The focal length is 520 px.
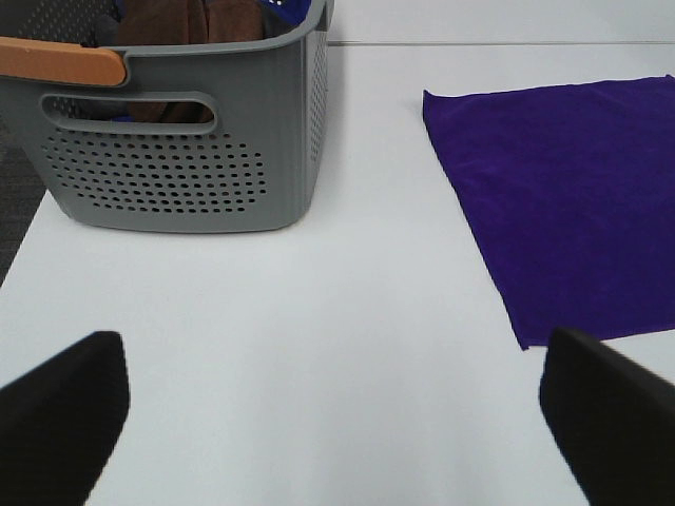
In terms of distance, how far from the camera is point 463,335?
41.8 centimetres

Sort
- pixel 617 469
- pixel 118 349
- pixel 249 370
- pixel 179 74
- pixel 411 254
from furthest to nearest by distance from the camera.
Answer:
pixel 411 254
pixel 249 370
pixel 179 74
pixel 118 349
pixel 617 469

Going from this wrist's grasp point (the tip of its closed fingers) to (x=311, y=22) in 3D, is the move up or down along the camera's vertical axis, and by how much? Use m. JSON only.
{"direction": "up", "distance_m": 0.172}

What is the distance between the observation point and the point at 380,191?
0.53 meters

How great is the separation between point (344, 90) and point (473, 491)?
46.4cm

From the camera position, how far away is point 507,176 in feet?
1.77

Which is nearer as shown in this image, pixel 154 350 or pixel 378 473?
pixel 378 473

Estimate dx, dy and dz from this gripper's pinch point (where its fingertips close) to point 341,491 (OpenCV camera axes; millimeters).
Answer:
(4, 139, 222)

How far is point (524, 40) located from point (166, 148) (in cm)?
54.5

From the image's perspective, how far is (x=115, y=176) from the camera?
1.393 ft

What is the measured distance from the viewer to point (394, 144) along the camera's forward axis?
1.892ft

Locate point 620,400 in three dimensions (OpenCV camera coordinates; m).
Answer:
(0.051, 0.030, 0.093)

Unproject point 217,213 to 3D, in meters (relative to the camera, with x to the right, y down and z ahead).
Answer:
(-0.104, -0.015, 0.459)

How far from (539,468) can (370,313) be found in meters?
0.16

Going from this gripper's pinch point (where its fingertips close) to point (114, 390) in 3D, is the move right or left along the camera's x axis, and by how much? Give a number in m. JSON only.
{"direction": "left", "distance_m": 0.048}

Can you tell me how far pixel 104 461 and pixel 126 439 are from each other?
29.0cm

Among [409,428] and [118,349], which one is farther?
[409,428]

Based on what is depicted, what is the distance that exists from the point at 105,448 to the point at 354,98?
56.7 cm

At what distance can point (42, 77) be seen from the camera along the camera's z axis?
0.34 m

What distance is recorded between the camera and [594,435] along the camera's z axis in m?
0.10

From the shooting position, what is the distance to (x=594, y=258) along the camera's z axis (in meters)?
0.47

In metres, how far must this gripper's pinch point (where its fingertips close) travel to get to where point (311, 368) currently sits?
0.29

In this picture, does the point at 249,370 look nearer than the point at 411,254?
Yes

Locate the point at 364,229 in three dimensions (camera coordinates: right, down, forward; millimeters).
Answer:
(27, -1, 494)

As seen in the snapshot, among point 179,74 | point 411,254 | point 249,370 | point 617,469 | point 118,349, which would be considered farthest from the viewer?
point 411,254

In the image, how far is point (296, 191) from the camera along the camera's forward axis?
46.1 centimetres

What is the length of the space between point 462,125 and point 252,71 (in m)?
0.32
